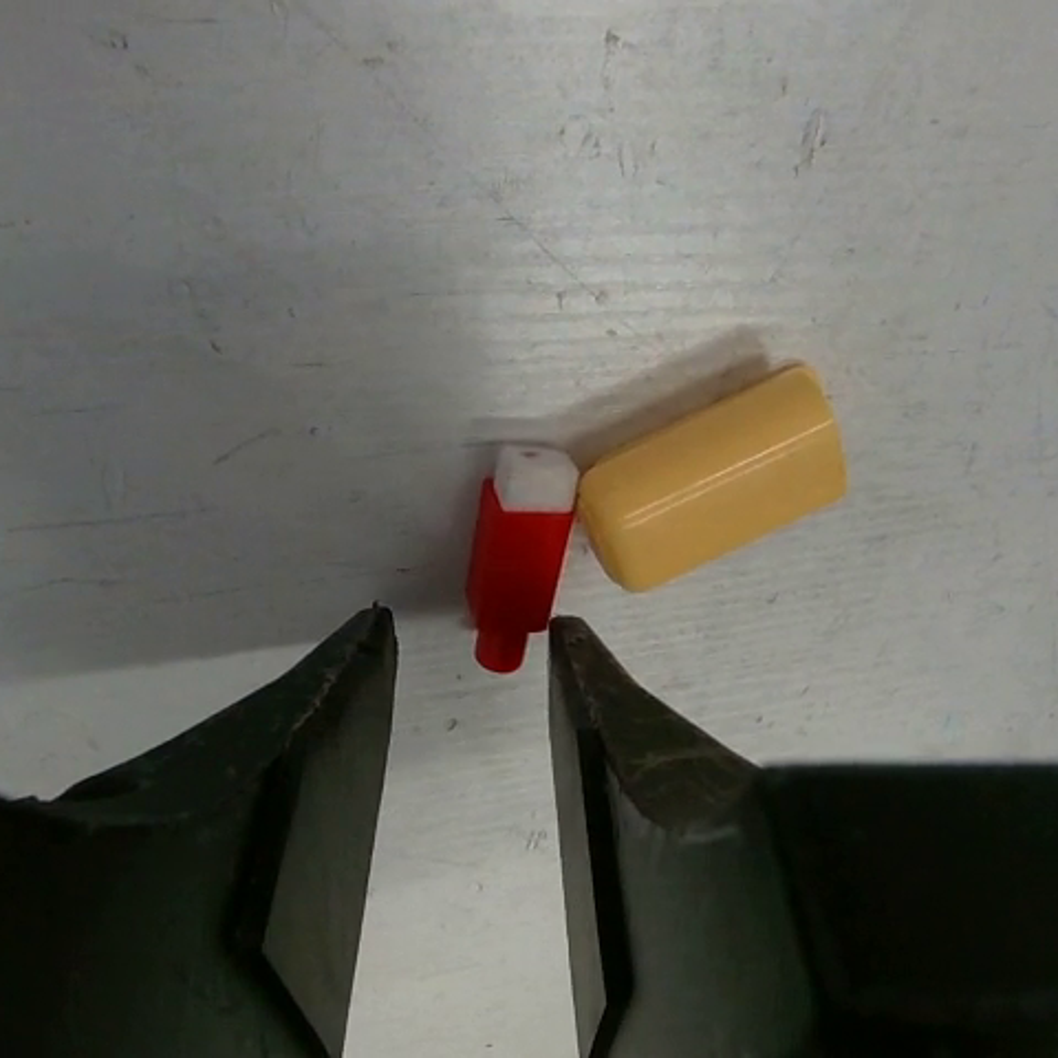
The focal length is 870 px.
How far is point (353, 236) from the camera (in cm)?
11.6
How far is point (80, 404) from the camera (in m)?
0.12
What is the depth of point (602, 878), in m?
0.08
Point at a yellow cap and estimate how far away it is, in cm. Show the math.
Pixel: (752, 461)
Opposite edges: (592, 541), (833, 422)
Apparent size = √((833 - 592)² + (541 - 422)²) = 269 px
Actual size ≈ 4.0 cm
Depth = focal length · actual size / apparent size = 870 · 4.0 / 269 = 12.9 cm
